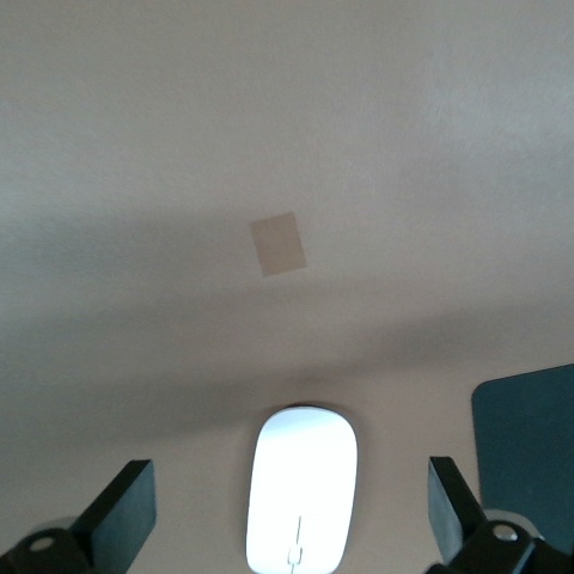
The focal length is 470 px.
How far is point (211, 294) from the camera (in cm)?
25.3
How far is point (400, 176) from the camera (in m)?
0.25
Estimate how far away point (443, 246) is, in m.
0.26
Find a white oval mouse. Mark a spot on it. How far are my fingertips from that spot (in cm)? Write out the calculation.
Where the fingertips would meet: at (293, 467), depth ~ 16.4 cm
White oval mouse: at (304, 463), depth ~ 26.4 cm
Forward = object depth - fingertip depth = 26.4 - 16.4 = 10.0 cm
Right of the fingertips ~ 0.0 cm
Down from the fingertips ~ 3.5 cm
Straight-line distance = sqrt(forward**2 + right**2 + down**2) = sqrt(10.0**2 + 0.0**2 + 3.5**2) = 10.6 cm
